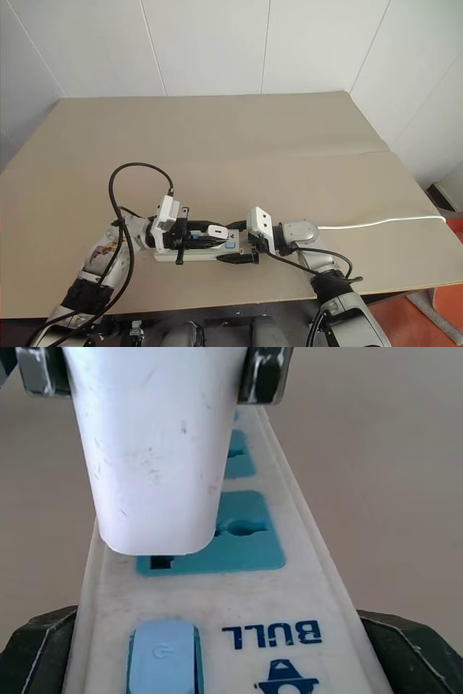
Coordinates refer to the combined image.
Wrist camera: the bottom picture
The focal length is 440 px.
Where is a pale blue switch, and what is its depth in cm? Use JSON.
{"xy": [162, 667], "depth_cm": 7.5}
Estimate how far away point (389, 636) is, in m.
0.078
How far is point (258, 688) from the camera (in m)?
0.075
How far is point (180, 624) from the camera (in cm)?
8.2
